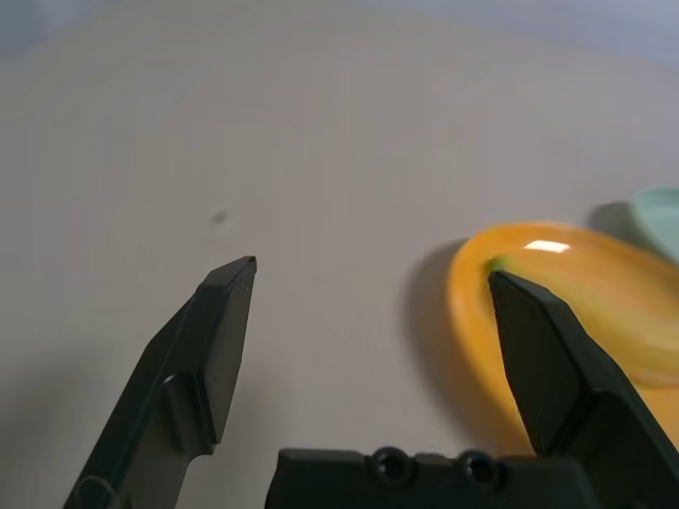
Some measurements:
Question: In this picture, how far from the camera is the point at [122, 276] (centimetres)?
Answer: 21.9 cm

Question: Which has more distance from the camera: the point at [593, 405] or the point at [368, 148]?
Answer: the point at [368, 148]

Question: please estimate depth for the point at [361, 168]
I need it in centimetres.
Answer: 32.4 cm

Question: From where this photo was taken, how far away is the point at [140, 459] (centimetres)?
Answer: 6.6 cm

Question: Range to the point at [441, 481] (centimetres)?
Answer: 5.7 cm

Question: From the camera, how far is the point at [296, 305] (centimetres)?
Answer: 22.2 cm

